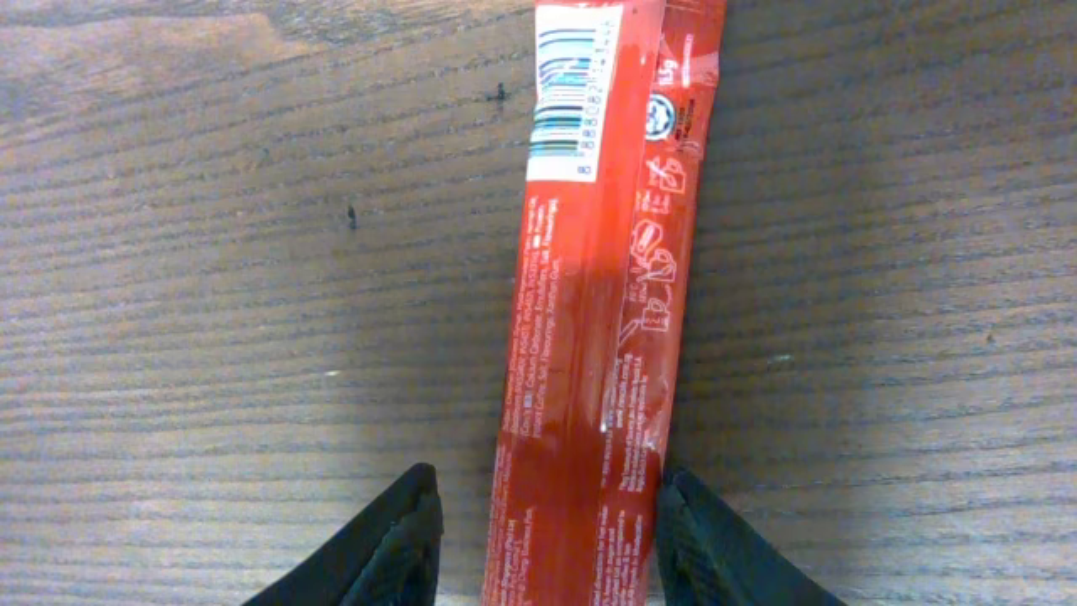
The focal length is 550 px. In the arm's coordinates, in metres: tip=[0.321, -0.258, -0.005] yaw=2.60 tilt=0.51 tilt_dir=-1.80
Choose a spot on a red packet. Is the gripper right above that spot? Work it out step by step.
Red packet: pixel (626, 53)
Spot straight below the gripper: (537, 496)
Offset right in the image ≈ 0.016 m
Offset up in the image ≈ 0.075 m
Image right, in the arm's axes = (cos(yaw), sin(yaw)) = (cos(2.60), sin(2.60)) = (-0.857, 0.516)
Image up, in the arm's axes = (-sin(yaw), cos(yaw)) = (-0.516, -0.857)
Move = offset right × image right + offset up × image up = 0.016 × (-0.857, 0.516) + 0.075 × (-0.516, -0.857) = (-0.052, -0.056) m
Goal = tip + move = (0.321, -0.258) + (-0.052, -0.056) = (0.269, -0.314) m
Length of the move = √((-0.052)² + (-0.056)²) = 0.076 m
Lined up (within 0.02 m)? 0.076 ≥ 0.02, so no
